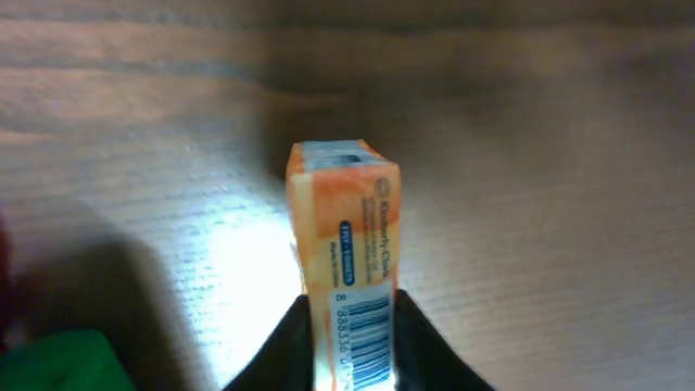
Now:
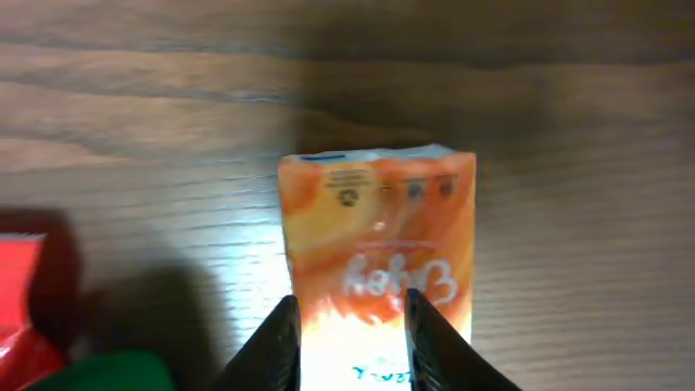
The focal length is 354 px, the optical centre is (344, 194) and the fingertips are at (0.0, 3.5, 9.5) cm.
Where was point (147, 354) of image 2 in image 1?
[89, 332]
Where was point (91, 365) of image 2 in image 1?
[27, 350]
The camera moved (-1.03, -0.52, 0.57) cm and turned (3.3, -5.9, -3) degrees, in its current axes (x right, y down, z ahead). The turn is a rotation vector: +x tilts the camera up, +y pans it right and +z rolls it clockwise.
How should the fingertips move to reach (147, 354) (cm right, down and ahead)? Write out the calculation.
Match in image 1: (89, 332)
Lens distortion: small
With the camera's turn undone = (89, 332) rotated by (-3.3, 5.9, 3) degrees = (129, 334)
Parallax in y = 334 − 354 = -20 px
Pixels from centre = 334 − 194 = 140 px
Depth = (focal length × move down − pixels from centre × move ahead) ÷ parallax = (354 × (-0.52) − 140 × 0.57) ÷ (-20) = (-184.08 − 79.8) ÷ (-20) = -263.88 ÷ (-20) = 13.2 cm
Right of the camera ≈ -7.5 cm
Down from the camera ≈ 6.1 cm
Offset = (right, down, depth) − fingertips = (-7.5, 6.1, 13.2) − (0.0, 3.5, 9.5) = (-7.5, 2.6, 3.7) cm
Between the fingers? no
